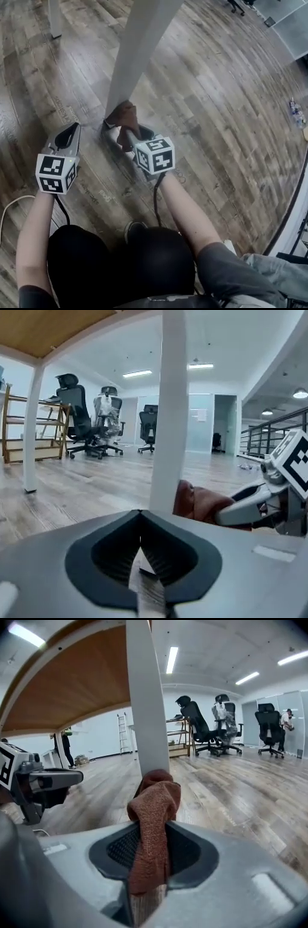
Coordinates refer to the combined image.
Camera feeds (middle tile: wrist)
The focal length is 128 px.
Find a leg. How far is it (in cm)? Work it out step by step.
Pixel: (171, 404)
Endpoints: (158, 403), (188, 405)
Span in pixels = sqrt((188 - 158)^2 + (405 - 403)^2) = 30 px
True span: about 5.5 cm
Depth = focal length * true span / span in pixels = 128 * 5.5 / 30 = 23.5 cm
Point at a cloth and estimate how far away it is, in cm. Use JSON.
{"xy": [196, 501], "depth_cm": 20.2}
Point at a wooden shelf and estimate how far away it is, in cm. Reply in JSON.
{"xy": [48, 453], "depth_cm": 131.0}
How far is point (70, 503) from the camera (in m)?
0.54
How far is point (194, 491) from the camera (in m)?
0.22
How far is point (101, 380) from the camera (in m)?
4.99
